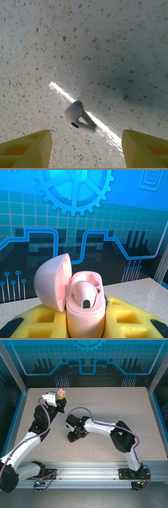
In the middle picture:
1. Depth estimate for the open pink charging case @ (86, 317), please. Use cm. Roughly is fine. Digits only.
6
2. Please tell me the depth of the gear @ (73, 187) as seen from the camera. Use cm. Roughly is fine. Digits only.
46
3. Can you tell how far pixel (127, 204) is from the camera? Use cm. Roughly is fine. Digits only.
57
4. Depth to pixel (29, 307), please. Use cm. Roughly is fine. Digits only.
52
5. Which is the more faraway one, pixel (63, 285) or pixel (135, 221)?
pixel (135, 221)
